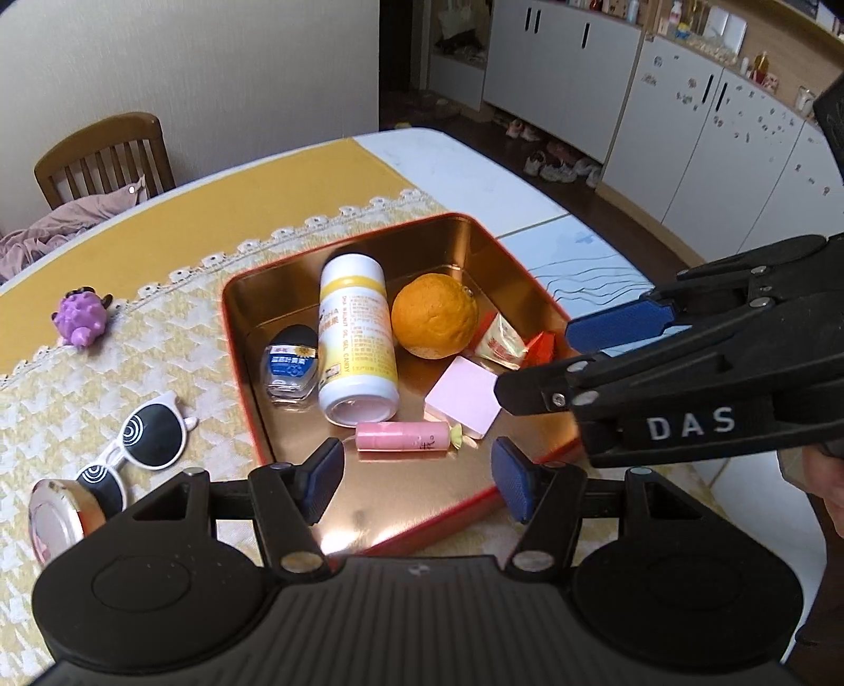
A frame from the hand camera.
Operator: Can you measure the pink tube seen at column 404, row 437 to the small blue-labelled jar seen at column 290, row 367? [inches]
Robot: 3.3 in
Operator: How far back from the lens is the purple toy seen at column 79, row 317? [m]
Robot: 0.236 m
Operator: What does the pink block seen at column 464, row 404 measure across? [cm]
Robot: 4.2 cm
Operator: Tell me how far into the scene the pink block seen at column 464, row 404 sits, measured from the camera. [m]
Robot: 0.233 m
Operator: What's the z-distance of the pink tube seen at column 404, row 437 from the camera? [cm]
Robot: 21.4 cm
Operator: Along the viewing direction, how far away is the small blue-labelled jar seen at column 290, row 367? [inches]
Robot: 9.3 in
